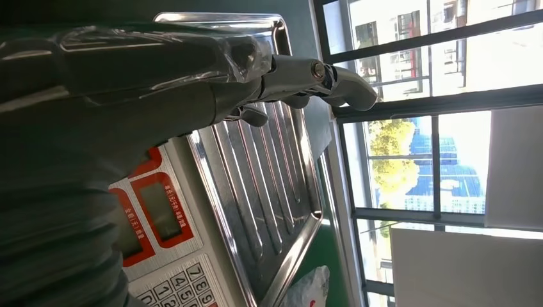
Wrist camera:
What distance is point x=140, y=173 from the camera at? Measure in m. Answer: 0.213 metres
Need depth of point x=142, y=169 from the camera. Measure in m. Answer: 0.214 metres
